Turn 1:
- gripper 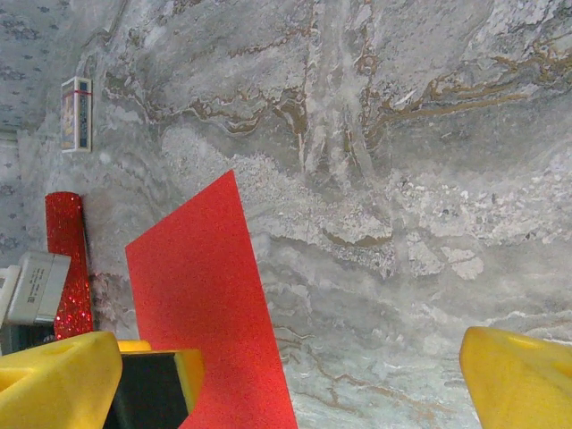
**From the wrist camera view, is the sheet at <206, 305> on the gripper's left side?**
Yep

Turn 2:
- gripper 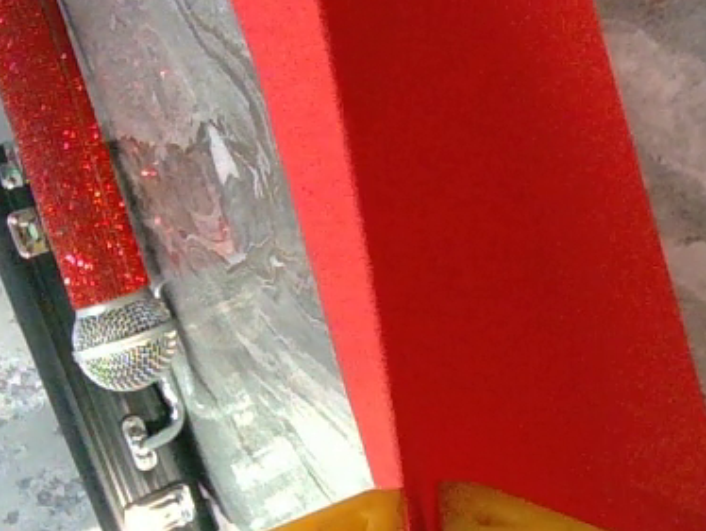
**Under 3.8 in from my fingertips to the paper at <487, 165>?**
Yep

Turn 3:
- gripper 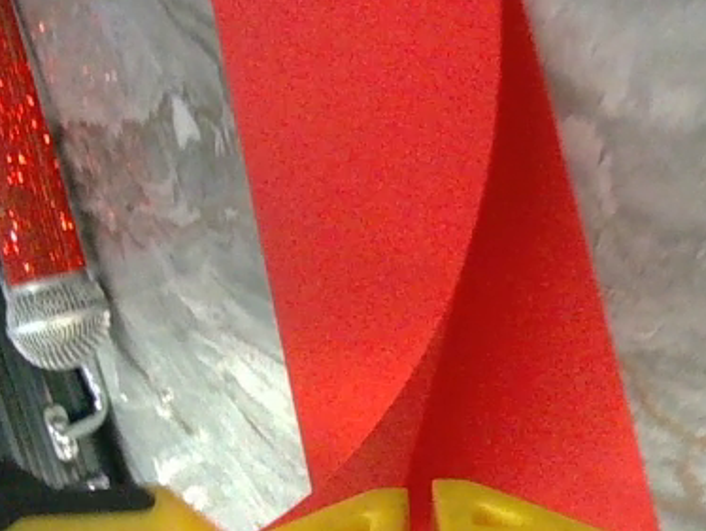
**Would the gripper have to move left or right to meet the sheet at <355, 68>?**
Left

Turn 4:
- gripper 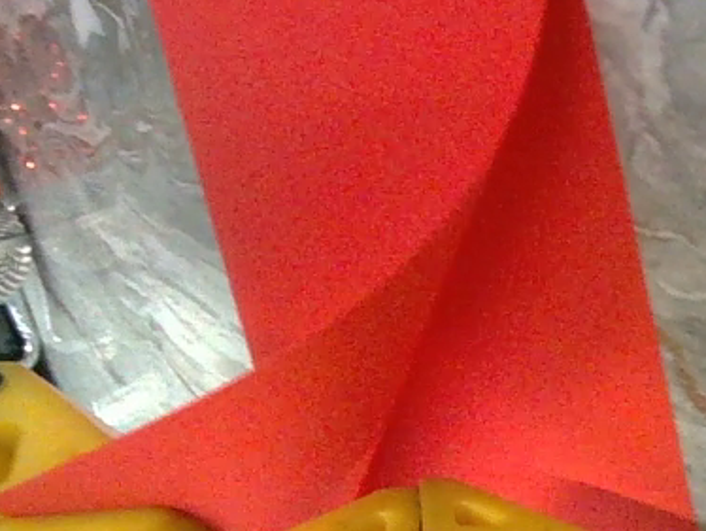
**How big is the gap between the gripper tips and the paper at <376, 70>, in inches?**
2.4 in

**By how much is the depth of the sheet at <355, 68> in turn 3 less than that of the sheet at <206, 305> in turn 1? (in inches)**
4.4 in

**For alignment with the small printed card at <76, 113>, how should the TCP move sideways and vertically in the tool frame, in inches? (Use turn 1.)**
Left 9.9 in / up 0.2 in

